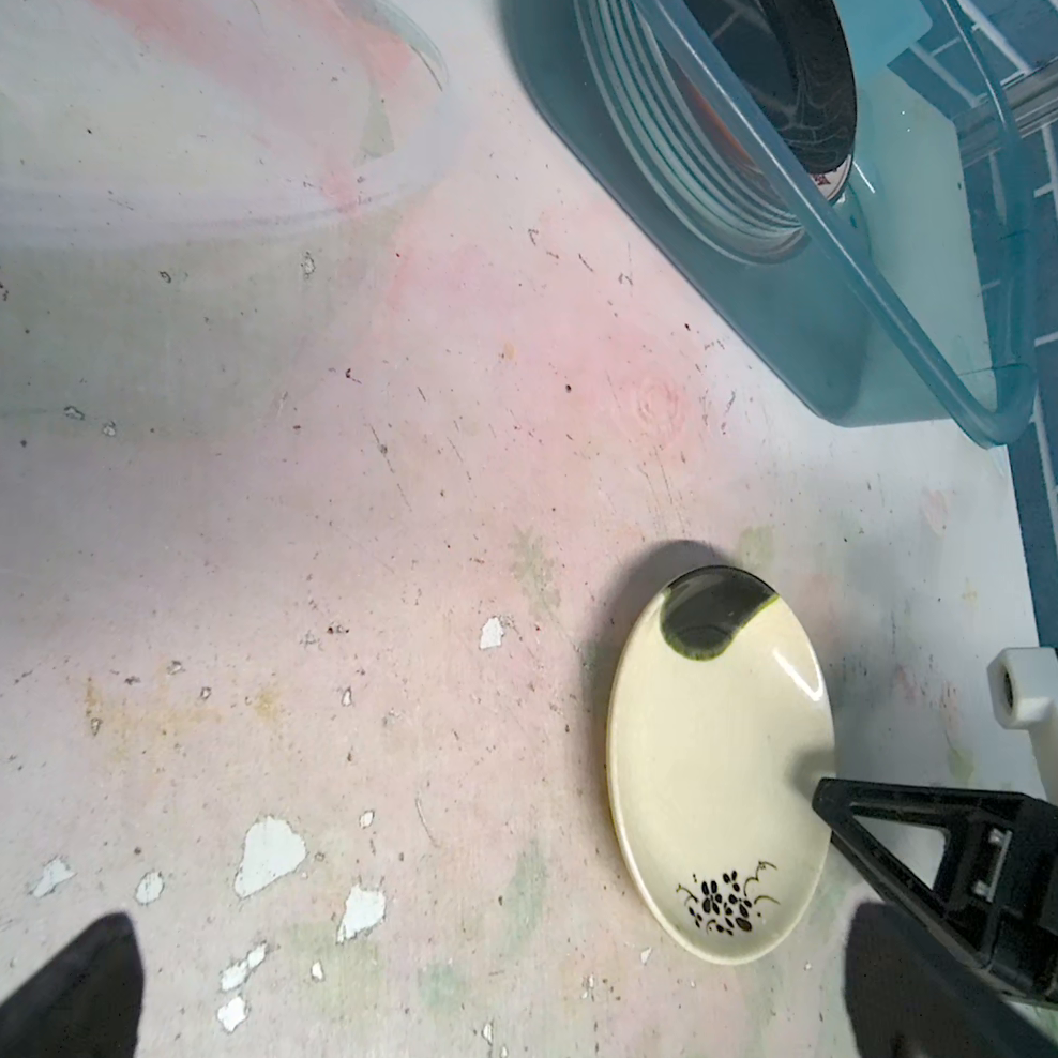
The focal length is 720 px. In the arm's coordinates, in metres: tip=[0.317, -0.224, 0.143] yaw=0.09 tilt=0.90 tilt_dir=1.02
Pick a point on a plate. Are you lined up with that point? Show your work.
Plate: pixel (722, 711)
Spot straight below the gripper: (190, 815)
Gap right in the picture: about 0.227 m
Gap up in the picture: about 0.022 m
Picture right, in the arm's axes = (cos(yaw), sin(yaw)) = (cos(0.09), sin(0.09)) = (0.996, 0.090)
Picture up, in the arm's axes = (-sin(yaw), cos(yaw)) = (-0.090, 0.996)
Move = gap right * picture right + gap up * picture up = 0.227 * (0.996, 0.090) + 0.022 * (-0.090, 0.996) = (0.224, 0.042) m
Goal = tip + move = (0.317, -0.224) + (0.224, 0.042) = (0.541, -0.182) m
Distance to move = sqrt(0.224^2 + 0.042^2) = 0.228 m
Lined up (within 0.02 m)? 0.228 >= 0.02, so no
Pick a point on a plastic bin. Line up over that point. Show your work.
Plastic bin: pixel (878, 305)
Spot straight below the gripper: (190, 815)
Gap right in the picture: about 0.241 m
Gap up in the picture: about 0.179 m
Picture right, in the arm's axes = (cos(yaw), sin(yaw)) = (cos(0.09), sin(0.09)) = (0.996, 0.090)
Picture up, in the arm's axes = (-sin(yaw), cos(yaw)) = (-0.090, 0.996)
Move = gap right * picture right + gap up * picture up = 0.241 * (0.996, 0.090) + 0.179 * (-0.090, 0.996) = (0.224, 0.200) m
Goal = tip + move = (0.317, -0.224) + (0.224, 0.200) = (0.541, -0.024) m
Distance to move = sqrt(0.224^2 + 0.200^2) = 0.300 m
Already lined up (within 0.02 m)? 0.300 >= 0.02, so no
